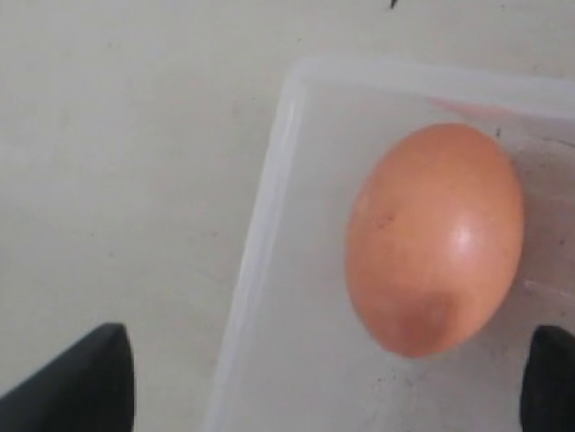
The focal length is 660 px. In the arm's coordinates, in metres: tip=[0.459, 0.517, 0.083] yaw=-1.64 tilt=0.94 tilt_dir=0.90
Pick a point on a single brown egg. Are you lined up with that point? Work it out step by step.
Single brown egg: at (434, 238)
Spot straight below the gripper: (463, 357)
Error right in the image ~ 0.002 m
Error up in the image ~ 0.025 m
Image right, in the arm's axes = (cos(yaw), sin(yaw)) = (cos(-1.64), sin(-1.64)) = (-0.069, -0.998)
Image up, in the arm's axes = (-sin(yaw), cos(yaw)) = (0.998, -0.069)
Move = error right * image right + error up * image up = 0.002 * (-0.069, -0.998) + 0.025 * (0.998, -0.069) = (0.025, -0.004) m
New position = tip + move = (0.459, 0.517) + (0.025, -0.004) = (0.484, 0.513) m
Length of the move = sqrt(0.025**2 + (-0.004)**2) = 0.025 m
Lined up (within 0.02 m)? 0.025 >= 0.02, so no
